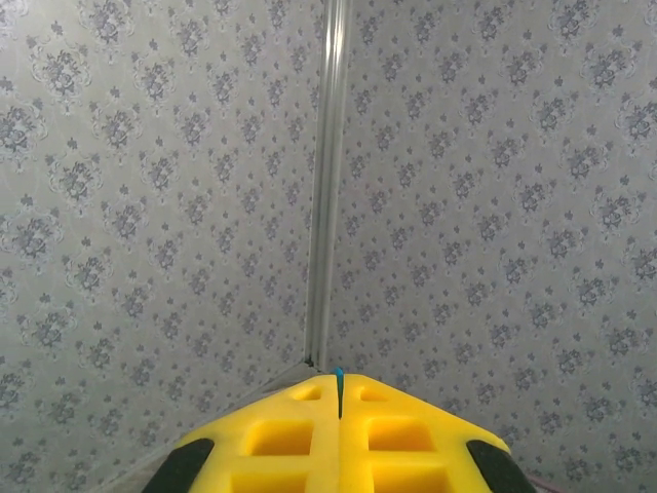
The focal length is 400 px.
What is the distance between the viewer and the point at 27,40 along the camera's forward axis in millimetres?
441

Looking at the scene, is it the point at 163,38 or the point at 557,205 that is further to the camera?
the point at 557,205

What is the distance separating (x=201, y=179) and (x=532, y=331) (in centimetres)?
62.2

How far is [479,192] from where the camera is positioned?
706mm

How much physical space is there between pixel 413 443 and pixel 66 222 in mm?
576

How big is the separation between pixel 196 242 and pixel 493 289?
530 mm

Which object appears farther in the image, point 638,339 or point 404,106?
point 404,106

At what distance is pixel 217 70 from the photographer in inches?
24.85

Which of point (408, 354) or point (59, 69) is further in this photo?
point (408, 354)

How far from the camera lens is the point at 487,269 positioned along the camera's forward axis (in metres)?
0.728

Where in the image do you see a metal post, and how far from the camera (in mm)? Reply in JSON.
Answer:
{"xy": [329, 175], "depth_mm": 877}

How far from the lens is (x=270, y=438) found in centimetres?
7.1

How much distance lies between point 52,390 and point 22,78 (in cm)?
40.7

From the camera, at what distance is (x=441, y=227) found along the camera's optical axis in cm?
76.3

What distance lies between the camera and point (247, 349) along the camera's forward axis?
0.854m

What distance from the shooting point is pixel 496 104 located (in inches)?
25.80

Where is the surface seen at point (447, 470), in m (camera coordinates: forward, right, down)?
(0.057, 0.016, 0.032)

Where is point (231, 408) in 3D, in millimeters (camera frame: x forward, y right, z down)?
(841, -214, 338)

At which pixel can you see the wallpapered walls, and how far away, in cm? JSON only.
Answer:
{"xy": [153, 204], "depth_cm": 60.4}
